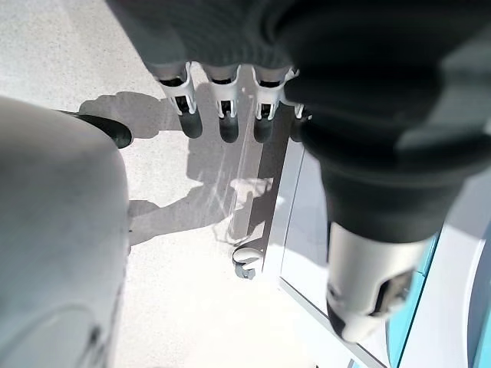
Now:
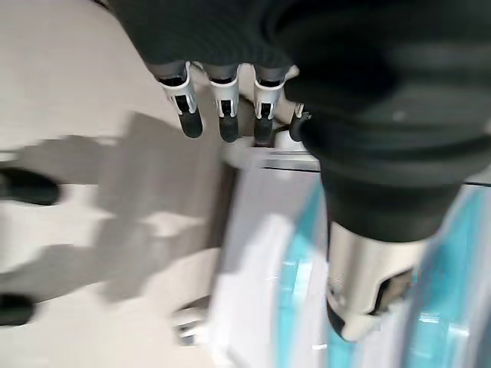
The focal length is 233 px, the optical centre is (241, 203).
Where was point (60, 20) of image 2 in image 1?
out of view
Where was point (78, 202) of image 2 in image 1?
[144, 150]
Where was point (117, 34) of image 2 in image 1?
out of view
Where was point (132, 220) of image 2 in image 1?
[190, 166]
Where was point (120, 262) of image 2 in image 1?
[184, 205]
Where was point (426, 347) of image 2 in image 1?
out of view
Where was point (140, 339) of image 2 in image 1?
[208, 272]
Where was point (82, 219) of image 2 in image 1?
[149, 166]
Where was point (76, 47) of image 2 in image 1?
out of view
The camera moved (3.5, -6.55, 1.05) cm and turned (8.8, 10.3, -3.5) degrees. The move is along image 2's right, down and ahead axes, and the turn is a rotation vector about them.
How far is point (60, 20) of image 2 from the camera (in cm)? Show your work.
In image 1: out of view, so can't triangulate
Estimated depth ≈ 52.0 cm
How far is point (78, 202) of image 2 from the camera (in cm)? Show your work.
In image 1: (144, 150)
Lens distortion: small
With the camera's turn undone = (144, 150) rotated by (-8.8, -10.3, 3.5) degrees = (96, 176)
Shift in y = 176 − 202 = -26 px
Pixels from centre = 176 − 203 = -27 px
Depth = (focal length × move down − pixels from centre × move ahead) / shift = (233 × (-6.55) − (-27) × 1.05) / (-26) = (-1526.15 − (-28.35)) / (-26) = -1497.8 / (-26) = 57.6 cm
